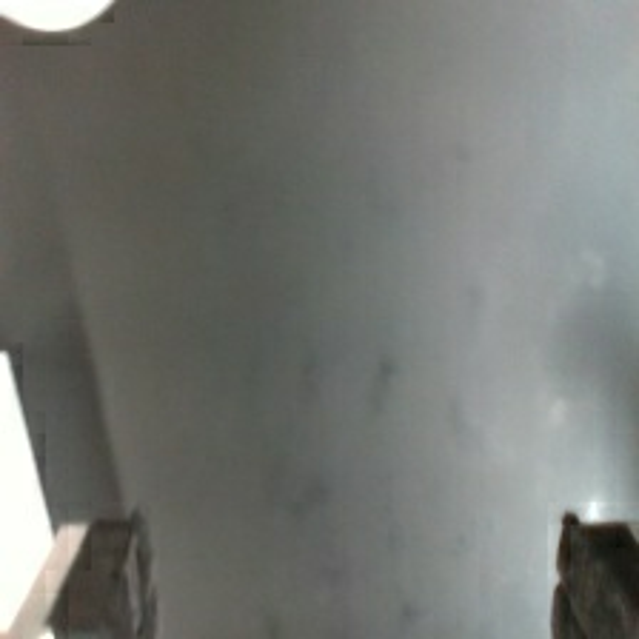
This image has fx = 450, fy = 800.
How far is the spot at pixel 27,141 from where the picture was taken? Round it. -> The depth is 7 inches.
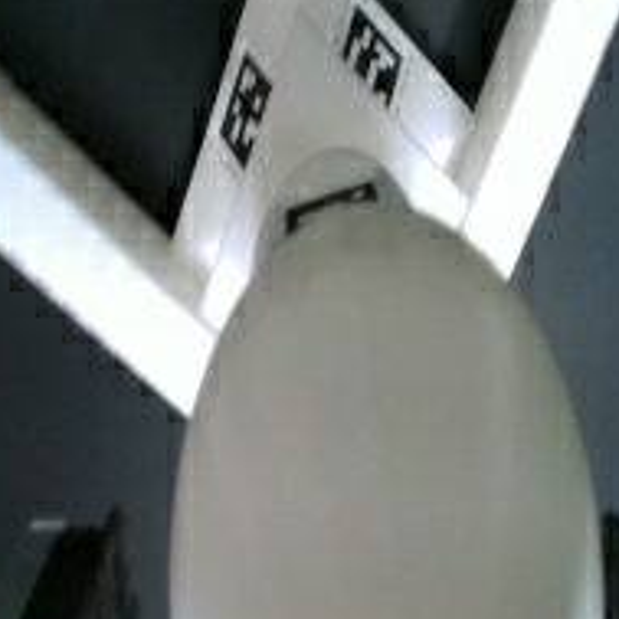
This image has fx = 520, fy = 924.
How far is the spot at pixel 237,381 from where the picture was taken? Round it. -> The depth is 3 inches.
